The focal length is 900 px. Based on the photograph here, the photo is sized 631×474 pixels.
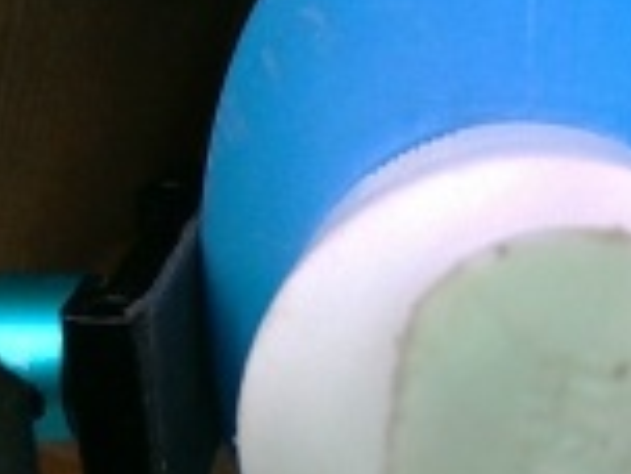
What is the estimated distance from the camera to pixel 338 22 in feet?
0.259

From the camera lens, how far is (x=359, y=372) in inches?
2.42

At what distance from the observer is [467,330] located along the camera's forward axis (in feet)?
0.194

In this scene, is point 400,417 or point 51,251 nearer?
point 400,417

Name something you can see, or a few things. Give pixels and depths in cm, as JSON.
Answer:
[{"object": "blue bottle", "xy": [516, 60], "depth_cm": 7.1}, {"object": "white cap", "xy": [321, 417], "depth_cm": 6.3}]

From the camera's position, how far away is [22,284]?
84 mm

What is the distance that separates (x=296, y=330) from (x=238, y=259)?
0.068 feet

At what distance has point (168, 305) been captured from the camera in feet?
0.267

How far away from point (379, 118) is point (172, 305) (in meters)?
0.026

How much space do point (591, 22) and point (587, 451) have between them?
3.5 cm

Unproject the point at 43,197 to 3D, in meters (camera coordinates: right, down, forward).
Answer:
(-0.041, -0.006, 0.143)

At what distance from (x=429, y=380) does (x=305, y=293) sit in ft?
0.034

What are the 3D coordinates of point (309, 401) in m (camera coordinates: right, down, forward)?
(0.000, 0.011, 0.063)

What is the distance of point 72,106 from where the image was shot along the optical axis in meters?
0.142

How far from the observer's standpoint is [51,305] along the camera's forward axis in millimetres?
82

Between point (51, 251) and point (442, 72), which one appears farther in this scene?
point (51, 251)

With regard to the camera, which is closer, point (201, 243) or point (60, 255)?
point (201, 243)

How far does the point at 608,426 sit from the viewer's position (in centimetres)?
5.9
